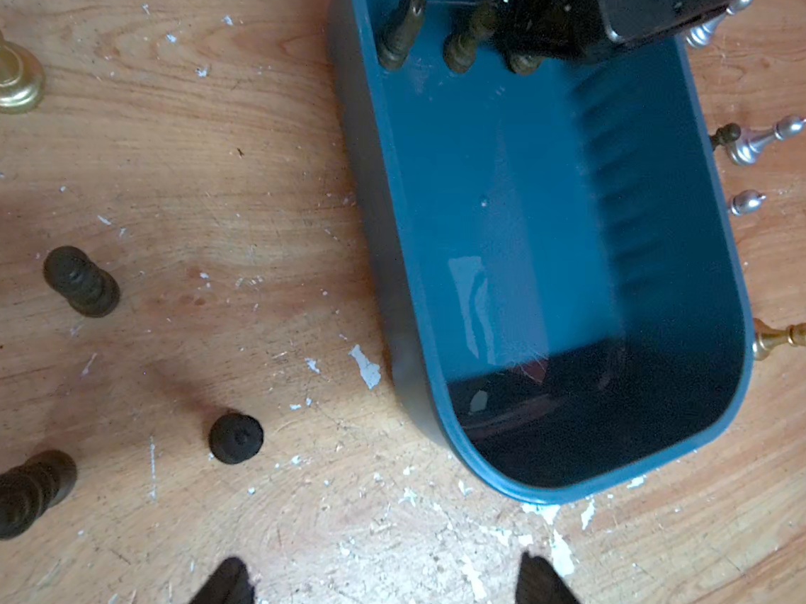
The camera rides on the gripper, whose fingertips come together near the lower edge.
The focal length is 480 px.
### Where does the small dark knob at x=725, y=134 sit, left or right, with respect to the gripper?
right

### What forward advance puts the fingertips level with the small dark knob at x=725, y=134?
24.6 centimeters

### up or down, gripper frame, gripper line to the small dark knob at x=725, y=134, how far
up by 4.7 centimeters

